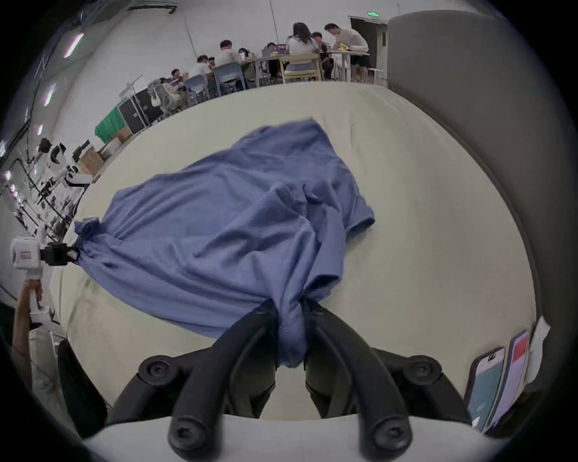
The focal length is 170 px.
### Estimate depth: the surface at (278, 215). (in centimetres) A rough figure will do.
Depth: 18 centimetres.

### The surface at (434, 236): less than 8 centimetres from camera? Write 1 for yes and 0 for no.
0

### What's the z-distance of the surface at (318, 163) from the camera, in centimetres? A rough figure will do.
Somewhere near 23 centimetres.

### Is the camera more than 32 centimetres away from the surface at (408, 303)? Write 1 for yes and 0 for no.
0

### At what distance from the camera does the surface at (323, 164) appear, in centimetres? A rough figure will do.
The depth is 23 centimetres.

